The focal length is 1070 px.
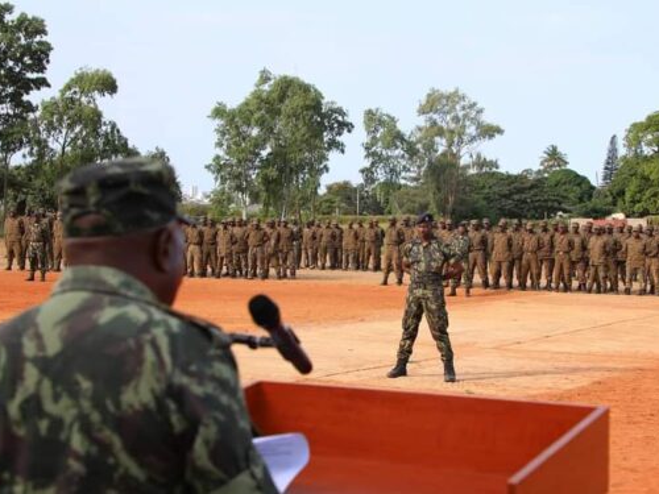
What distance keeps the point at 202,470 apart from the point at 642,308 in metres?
20.4

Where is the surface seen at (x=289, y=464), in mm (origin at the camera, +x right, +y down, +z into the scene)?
(-101, 550, 2708)

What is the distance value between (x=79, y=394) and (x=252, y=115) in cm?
5628

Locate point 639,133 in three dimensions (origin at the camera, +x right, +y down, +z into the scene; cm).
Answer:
(2104, -769, 7179)

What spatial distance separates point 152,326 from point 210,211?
218 feet

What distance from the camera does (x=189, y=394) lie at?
200 cm

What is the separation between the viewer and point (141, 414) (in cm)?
203

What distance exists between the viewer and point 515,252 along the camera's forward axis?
27.5m

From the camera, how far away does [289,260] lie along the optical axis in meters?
34.4

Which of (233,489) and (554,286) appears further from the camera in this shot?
(554,286)

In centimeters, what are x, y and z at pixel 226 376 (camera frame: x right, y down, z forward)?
(-20, 25, 205)

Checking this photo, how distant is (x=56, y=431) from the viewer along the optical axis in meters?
2.10

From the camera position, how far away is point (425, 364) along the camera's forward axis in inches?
503

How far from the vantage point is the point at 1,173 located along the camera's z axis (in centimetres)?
5851

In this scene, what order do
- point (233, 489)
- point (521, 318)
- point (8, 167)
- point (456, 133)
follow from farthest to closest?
point (456, 133), point (8, 167), point (521, 318), point (233, 489)

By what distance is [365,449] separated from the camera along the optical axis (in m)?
4.38

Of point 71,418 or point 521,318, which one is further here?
point 521,318

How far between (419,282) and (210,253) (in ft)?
68.9

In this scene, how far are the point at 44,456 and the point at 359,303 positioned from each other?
19.6 metres

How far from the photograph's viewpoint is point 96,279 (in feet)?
7.11

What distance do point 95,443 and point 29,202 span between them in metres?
52.6

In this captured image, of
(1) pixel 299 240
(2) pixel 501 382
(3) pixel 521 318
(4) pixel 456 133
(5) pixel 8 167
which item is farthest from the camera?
(4) pixel 456 133

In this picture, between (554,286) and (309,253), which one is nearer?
(554,286)
